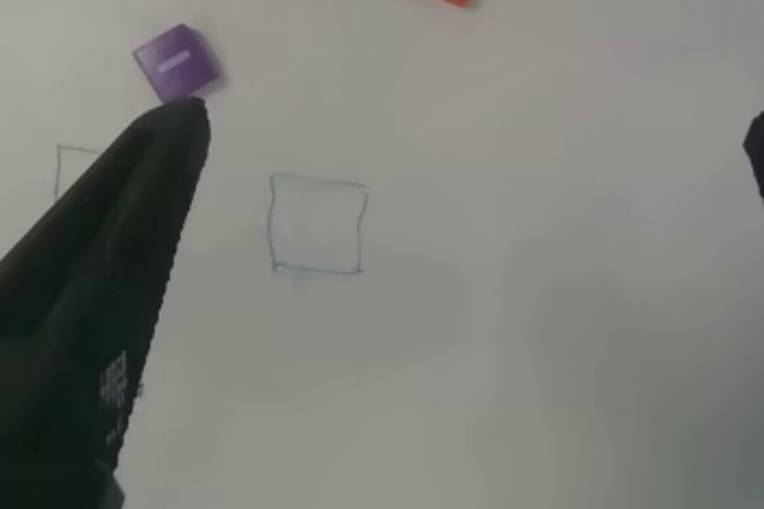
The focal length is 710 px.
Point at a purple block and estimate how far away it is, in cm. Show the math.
Location: (177, 61)
Edges: (148, 80), (207, 47)
Size in the image = √((207 − 148)² + (80 − 47)²) = 68 px
Real size ≈ 3.3 cm
Distance = focal length × real size / size in the image = 710 × 3.3 / 68 = 34.5 cm
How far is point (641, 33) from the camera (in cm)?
38.1
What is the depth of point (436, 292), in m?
0.376
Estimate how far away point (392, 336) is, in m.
0.375
